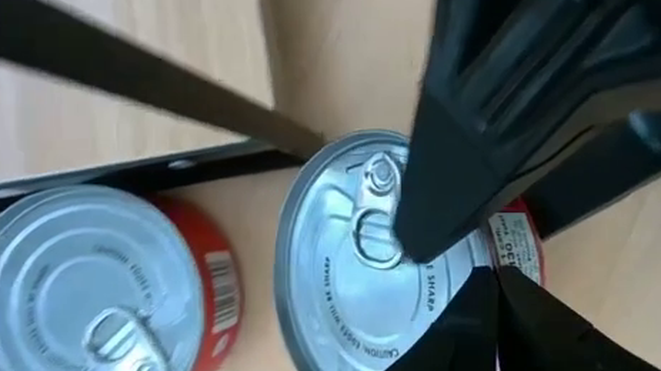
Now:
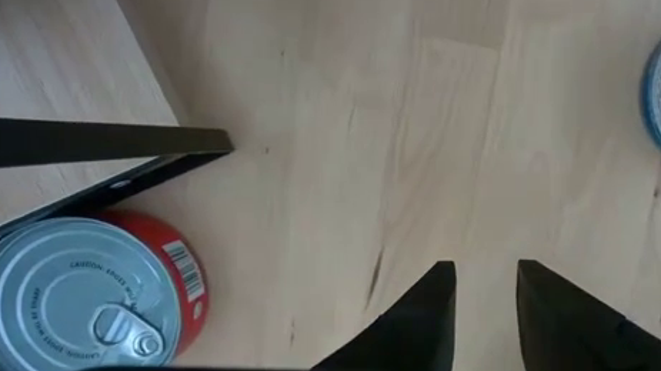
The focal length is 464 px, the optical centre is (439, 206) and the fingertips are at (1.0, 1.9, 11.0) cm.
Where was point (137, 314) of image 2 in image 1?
[149, 331]
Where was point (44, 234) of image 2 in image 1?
[79, 203]
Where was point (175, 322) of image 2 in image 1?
[189, 353]
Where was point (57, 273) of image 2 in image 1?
[75, 253]
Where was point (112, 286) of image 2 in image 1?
[131, 286]
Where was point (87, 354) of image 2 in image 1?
[72, 365]
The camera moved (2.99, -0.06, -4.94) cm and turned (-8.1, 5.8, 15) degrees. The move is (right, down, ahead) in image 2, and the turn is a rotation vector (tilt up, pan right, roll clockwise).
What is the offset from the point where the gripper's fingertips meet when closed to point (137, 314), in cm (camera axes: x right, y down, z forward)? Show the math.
Same point in image 1: (149, 331)
Lens distortion: small
With the camera's turn undone = (149, 331) rotated by (8.1, -5.8, -15) degrees = (129, 347)
Disparity in y = 347 - 314 = 33 px
Pixels from centre = 347 - 206 = 141 px
Depth = (focal length · move down - pixels from centre · move ahead) / disparity = (464 · (-0.06) - 141 · (-4.94)) / 33 = (-27.84 - (-696.54)) / 33 = 668.7 / 33 = 20.3 cm
Right of the camera = (x - centre x) · depth / focal length = (137 - 439) · 20.3 / 464 = -13.2 cm
Down from the camera = (y - centre y) · depth / focal length = (314 - 206) · 20.3 / 464 = 4.7 cm
Offset = (right, down, depth) - fingertips = (-13.2, 4.7, 20.3) - (1.0, 1.9, 11.0) = (-14.2, 2.8, 9.3) cm
Between the fingers? no
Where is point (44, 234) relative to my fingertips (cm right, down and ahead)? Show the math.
Same point in image 1: (79, 203)
Lens distortion: small
With the camera's turn undone = (79, 203) rotated by (8.1, -5.8, -15) degrees = (3, 243)
Disparity in x = 3 - 44 = -41 px
Pixels from centre = 3 - 439 = -436 px
Depth = (focal length · move right - pixels from centre · move ahead) / disparity = (464 · 2.99 - (-436) · (-4.94)) / (-41) = (1387.36 - 2153.84) / (-41) = -766.48 / (-41) = 18.7 cm
Right of the camera ≈ -16.1 cm
Down from the camera ≈ 1.2 cm
Offset = (right, down, depth) - fingertips = (-16.1, 1.2, 18.7) - (1.0, 1.9, 11.0) = (-17.1, -0.7, 7.7) cm
Between the fingers? no
